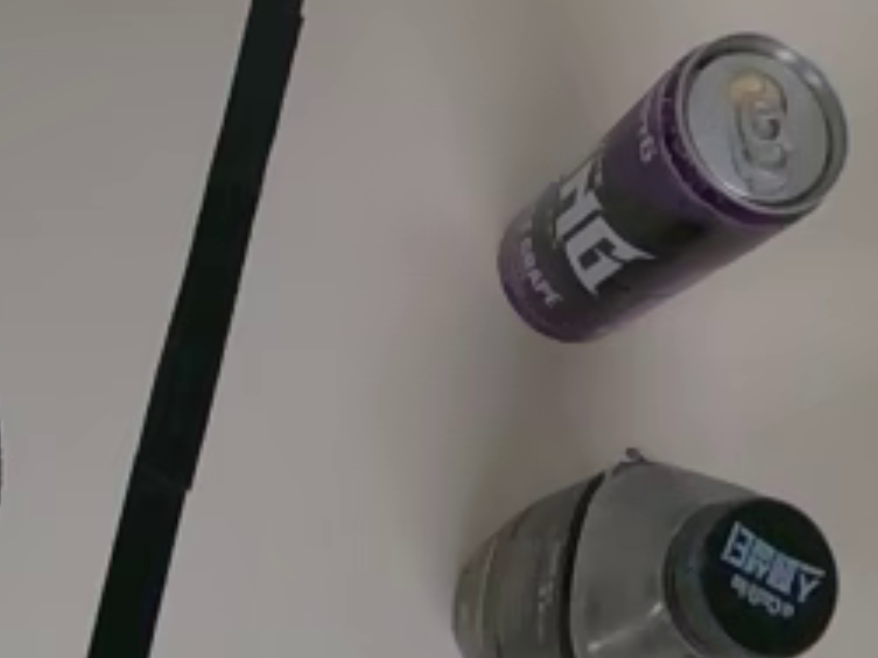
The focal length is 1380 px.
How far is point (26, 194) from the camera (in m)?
0.457
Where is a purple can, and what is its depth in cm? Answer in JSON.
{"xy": [725, 152], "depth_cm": 38.0}
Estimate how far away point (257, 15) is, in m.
0.505
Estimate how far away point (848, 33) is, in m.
0.601
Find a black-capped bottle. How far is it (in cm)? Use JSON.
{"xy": [655, 589], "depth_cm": 34.1}
